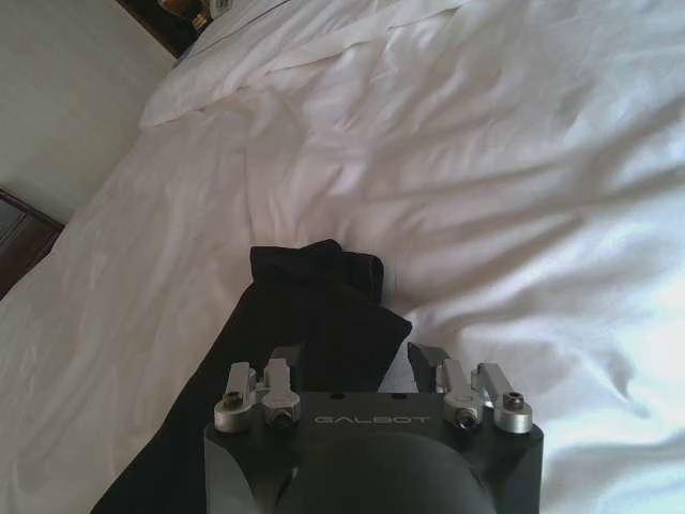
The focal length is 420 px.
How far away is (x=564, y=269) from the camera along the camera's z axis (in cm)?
21.7

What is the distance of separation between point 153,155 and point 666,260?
1089mm

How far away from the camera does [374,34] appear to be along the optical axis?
1.799 ft

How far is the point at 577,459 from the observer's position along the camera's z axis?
0.590 feet

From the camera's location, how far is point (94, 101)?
10.234 ft

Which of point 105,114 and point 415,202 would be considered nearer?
point 415,202

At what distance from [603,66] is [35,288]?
1.320m

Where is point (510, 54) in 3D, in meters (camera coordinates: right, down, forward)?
(0.142, -0.171, 0.346)

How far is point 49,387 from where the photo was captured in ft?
1.988

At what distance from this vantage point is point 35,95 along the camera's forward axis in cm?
291.5

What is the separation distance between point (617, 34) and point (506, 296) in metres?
0.206

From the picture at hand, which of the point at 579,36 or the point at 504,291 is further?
the point at 579,36

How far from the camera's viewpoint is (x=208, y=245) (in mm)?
538

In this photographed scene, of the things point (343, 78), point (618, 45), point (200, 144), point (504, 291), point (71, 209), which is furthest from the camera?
point (71, 209)

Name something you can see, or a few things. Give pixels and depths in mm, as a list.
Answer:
- black cloth [310, 310]: 288 mm

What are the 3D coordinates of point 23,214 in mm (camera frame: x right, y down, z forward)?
(-1974, -282, 2600)

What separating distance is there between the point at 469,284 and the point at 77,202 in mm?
3561

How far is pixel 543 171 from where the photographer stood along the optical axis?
26.5 centimetres
